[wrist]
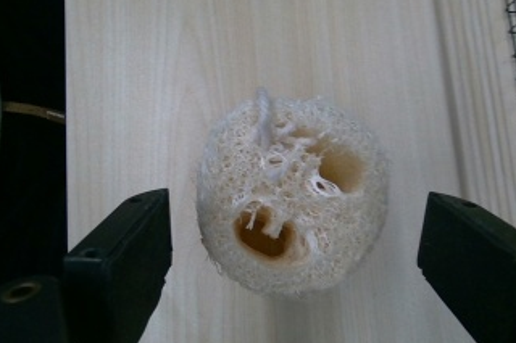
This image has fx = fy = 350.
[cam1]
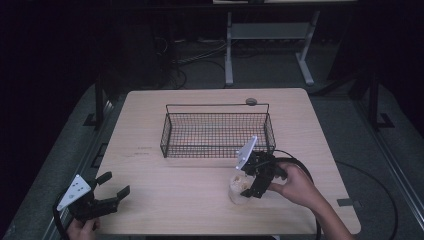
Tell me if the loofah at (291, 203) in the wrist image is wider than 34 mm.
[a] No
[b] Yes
b
